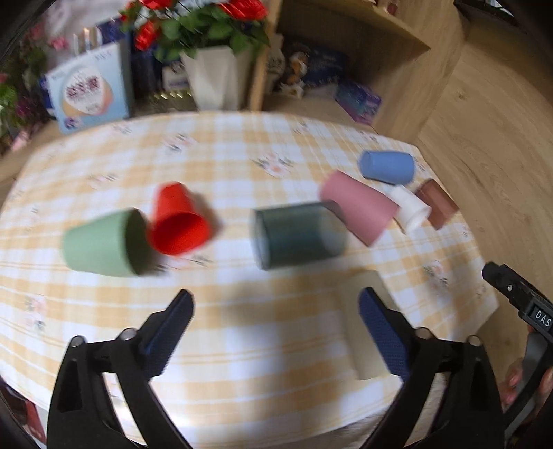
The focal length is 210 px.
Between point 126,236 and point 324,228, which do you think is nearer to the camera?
point 126,236

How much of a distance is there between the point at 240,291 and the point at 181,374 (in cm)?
11.2

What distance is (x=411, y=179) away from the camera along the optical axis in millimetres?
359

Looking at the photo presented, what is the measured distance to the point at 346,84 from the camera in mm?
611

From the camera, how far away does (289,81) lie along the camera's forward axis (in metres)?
0.566

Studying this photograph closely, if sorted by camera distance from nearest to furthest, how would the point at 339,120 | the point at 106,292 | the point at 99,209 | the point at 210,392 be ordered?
the point at 210,392, the point at 106,292, the point at 99,209, the point at 339,120

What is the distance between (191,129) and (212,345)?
1.275 feet

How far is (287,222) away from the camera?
206 millimetres

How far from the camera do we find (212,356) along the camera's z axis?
176 millimetres

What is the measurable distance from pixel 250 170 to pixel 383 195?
206mm

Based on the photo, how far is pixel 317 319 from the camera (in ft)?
0.716

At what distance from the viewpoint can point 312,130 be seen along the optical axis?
17.93 inches

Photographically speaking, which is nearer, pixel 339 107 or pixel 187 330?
pixel 187 330

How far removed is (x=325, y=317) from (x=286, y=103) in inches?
23.84

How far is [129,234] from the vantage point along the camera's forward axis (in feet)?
0.552

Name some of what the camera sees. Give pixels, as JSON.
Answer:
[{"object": "beige cup", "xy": [363, 332]}, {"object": "blue box", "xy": [90, 90]}]

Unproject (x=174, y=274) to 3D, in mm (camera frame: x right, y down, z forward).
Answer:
(-113, 50, 216)

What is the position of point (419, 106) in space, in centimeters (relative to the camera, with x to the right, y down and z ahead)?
(43.7, -37.6, 45.6)
